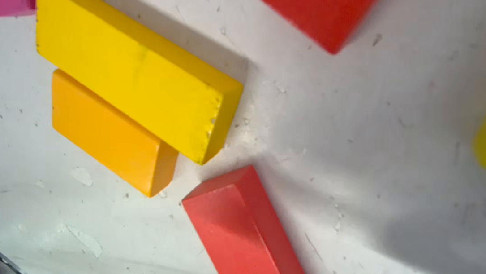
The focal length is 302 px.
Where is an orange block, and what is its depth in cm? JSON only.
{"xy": [109, 134], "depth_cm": 12.7}
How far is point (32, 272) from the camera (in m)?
0.242
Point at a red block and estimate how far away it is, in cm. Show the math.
Pixel: (250, 246)
Opposite edges: (218, 273), (288, 237)
Size in pixels = sqrt((288 - 218)^2 + (273 - 237)^2) = 79 px
True size: about 3.3 cm
Depth = focal length * true size / size in pixels = 302 * 3.3 / 79 = 12.6 cm
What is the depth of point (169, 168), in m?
0.134
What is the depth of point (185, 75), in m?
0.103
